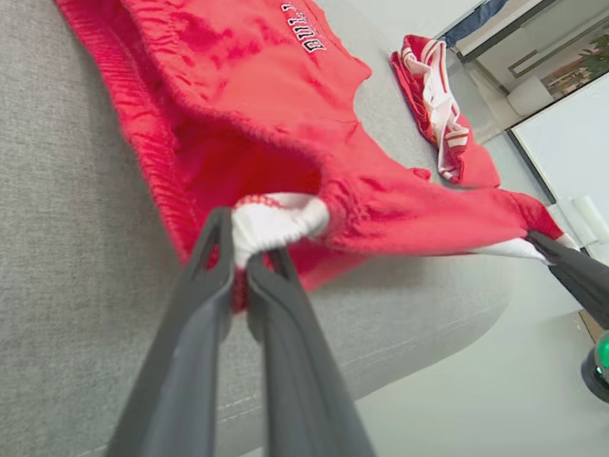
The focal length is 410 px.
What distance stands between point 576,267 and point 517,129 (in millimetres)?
3524

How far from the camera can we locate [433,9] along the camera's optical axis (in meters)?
1.108

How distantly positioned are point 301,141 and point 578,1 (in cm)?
414.3

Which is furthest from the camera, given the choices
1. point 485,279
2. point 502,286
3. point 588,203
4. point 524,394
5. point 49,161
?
point 588,203

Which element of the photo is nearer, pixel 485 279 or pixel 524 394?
pixel 485 279

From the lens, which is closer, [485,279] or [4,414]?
[4,414]

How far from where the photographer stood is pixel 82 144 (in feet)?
0.485

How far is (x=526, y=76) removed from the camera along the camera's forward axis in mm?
3742

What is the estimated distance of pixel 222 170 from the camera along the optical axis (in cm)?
16.6

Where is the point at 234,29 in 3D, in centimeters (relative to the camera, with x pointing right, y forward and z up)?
(-4.0, 22.8, 11.8)

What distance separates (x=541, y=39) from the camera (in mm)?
3562

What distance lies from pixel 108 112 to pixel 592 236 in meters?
3.468

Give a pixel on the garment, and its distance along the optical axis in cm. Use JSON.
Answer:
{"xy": [227, 79], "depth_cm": 21.3}

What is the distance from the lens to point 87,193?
145mm

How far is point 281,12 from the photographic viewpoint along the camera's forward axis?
0.317 m

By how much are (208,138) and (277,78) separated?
0.108 m

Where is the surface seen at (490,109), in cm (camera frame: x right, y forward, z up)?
(160.8, 380.3, 105.0)

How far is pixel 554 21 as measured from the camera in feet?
11.284
